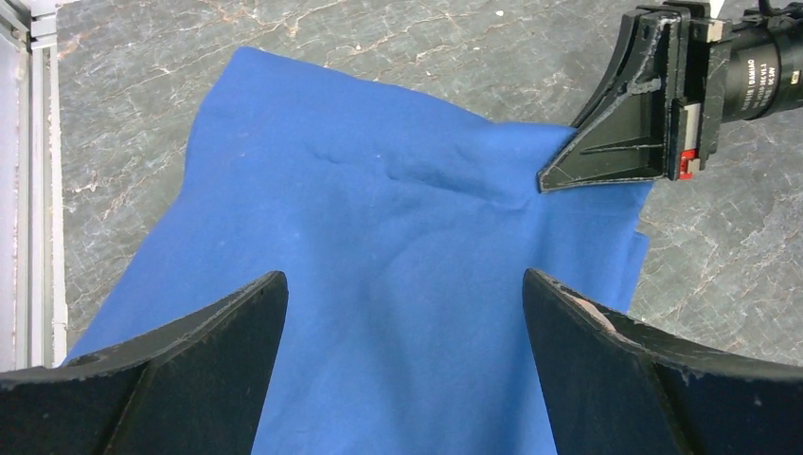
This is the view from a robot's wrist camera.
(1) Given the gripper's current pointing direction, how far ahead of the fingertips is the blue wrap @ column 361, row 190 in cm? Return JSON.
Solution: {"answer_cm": 14}
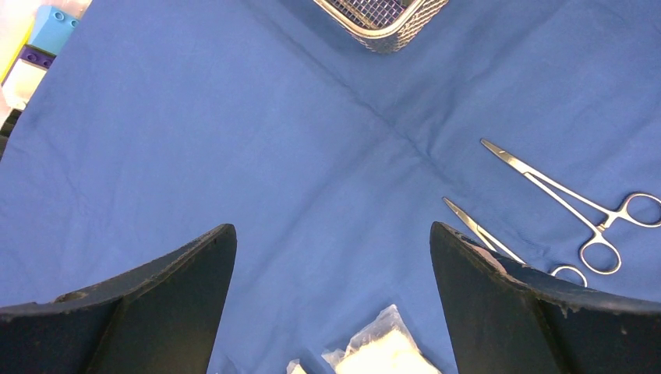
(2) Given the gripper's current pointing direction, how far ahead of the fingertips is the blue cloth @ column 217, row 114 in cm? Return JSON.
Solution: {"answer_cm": 21}
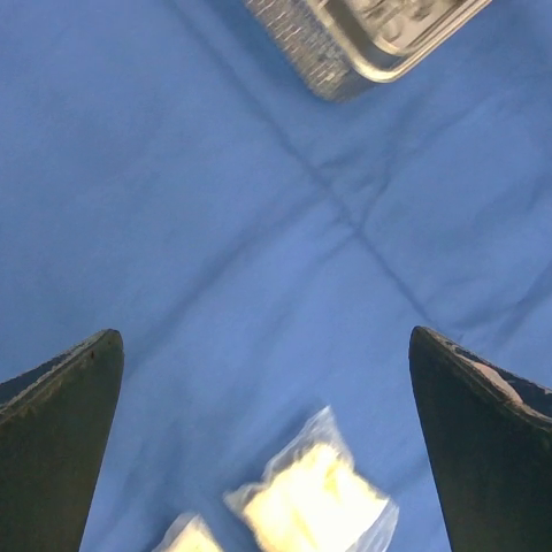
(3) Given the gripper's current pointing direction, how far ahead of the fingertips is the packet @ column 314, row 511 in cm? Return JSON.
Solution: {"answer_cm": 1}
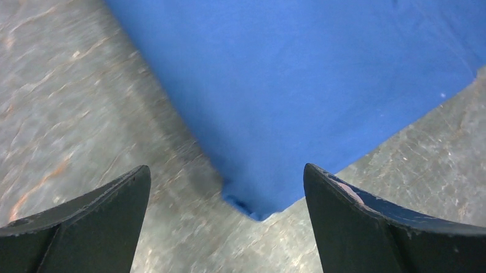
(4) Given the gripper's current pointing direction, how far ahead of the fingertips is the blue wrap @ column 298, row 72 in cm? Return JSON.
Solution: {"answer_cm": 16}
